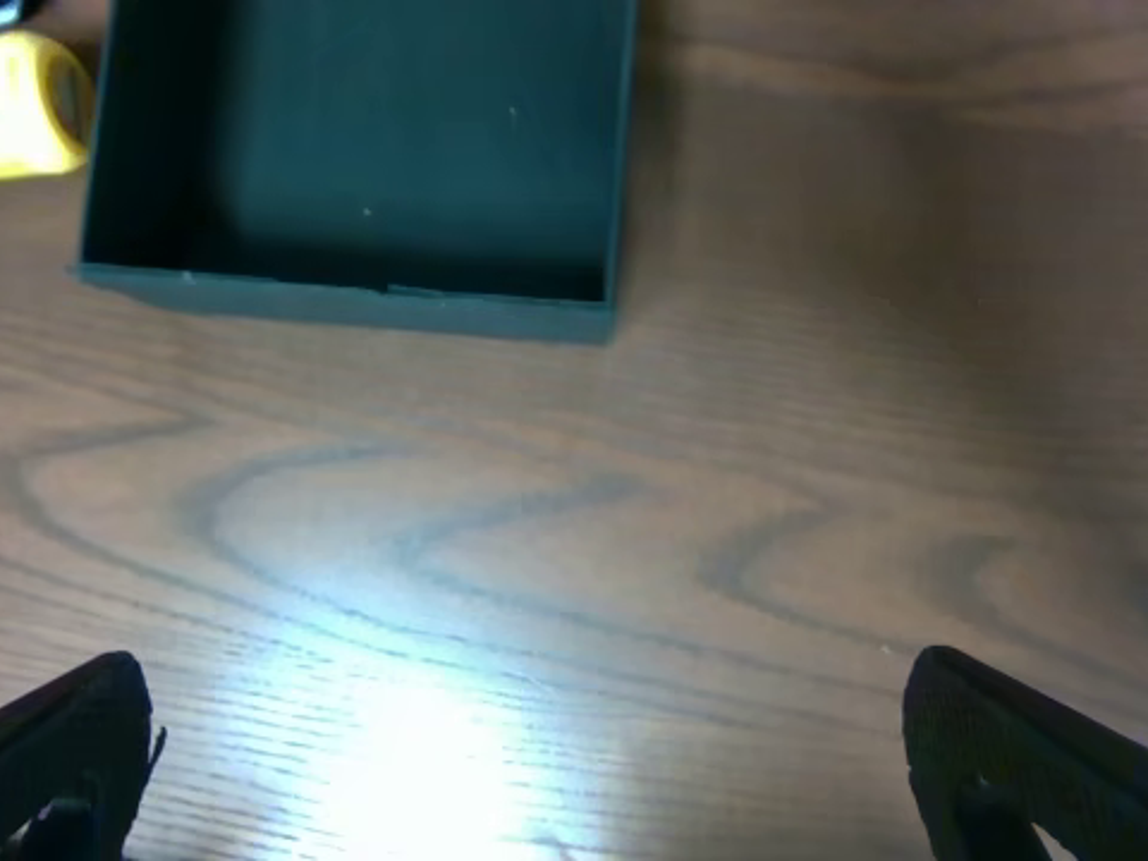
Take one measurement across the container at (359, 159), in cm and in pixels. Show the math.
Real span ≈ 21.3 cm
Edges: (97, 132), (622, 172)
Span in pixels = √((622 - 97)² + (172 - 132)²) = 527 px
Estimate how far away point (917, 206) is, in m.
0.338
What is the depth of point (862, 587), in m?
0.332
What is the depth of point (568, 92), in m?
0.350
